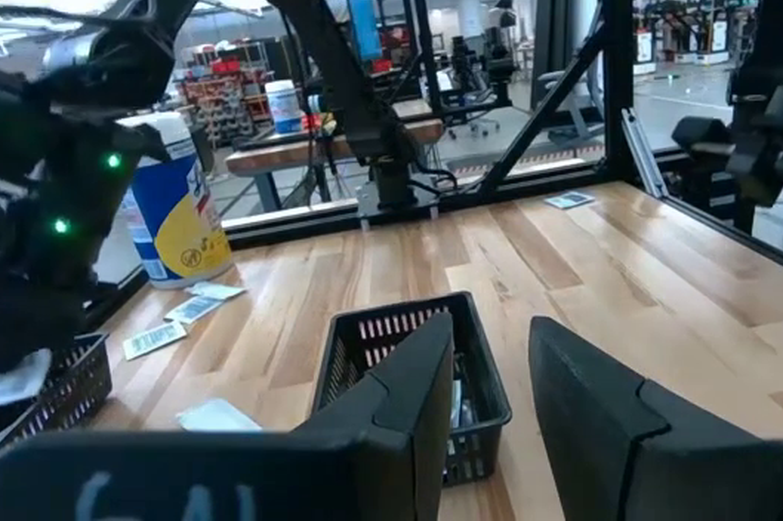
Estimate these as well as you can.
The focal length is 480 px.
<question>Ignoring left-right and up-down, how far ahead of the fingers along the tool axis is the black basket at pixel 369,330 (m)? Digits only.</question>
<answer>0.246</answer>
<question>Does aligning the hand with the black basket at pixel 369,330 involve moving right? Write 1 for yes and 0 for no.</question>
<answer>0</answer>
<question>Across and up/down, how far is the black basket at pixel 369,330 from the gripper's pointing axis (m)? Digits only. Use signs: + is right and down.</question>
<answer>[-0.081, 0.129]</answer>
